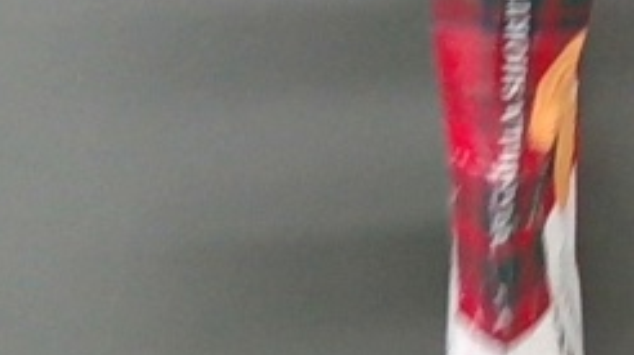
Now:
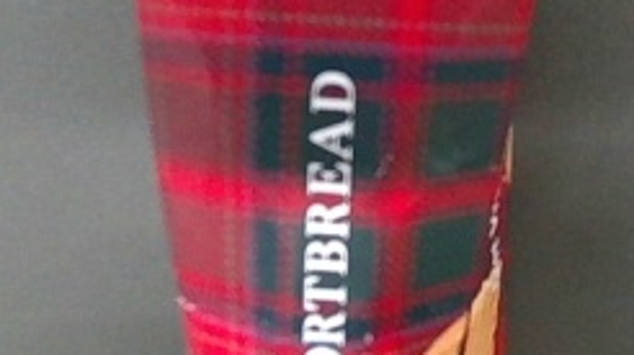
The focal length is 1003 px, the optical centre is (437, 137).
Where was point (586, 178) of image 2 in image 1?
[633, 26]
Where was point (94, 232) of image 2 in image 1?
[294, 75]
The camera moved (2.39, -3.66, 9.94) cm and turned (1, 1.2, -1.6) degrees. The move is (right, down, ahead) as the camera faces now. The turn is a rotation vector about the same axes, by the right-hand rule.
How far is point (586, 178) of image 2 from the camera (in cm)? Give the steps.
In image 1: (633, 26)
Lens distortion: small
Without the rotation = (633, 26) rotated by (-1, -1.2, 1.6) degrees = (614, 49)
Disparity in y = 49 - 178 = -129 px
Pixels from centre = 49 - 137 = -88 px
Depth = (focal length * move down - pixels from centre * move ahead) / disparity = (1003 * (-3.66) - (-88) * 9.94) / (-129) = (-3670.98 - (-874.72)) / (-129) = -2796.26 / (-129) = 21.7 cm
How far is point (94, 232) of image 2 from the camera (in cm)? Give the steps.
In image 1: (294, 75)
Lens distortion: small
Without the rotation = (294, 75) rotated by (-1, -1.2, 1.6) degrees = (274, 88)
Disparity in x = 274 - 94 = 180 px
Pixels from centre = 274 - 437 = -163 px
Depth = (focal length * move right - pixels from centre * move ahead) / disparity = (1003 * 2.39 - (-163) * 9.94) / 180 = (2397.17 - (-1620.22)) / 180 = 4017.39 / 180 = 22.3 cm
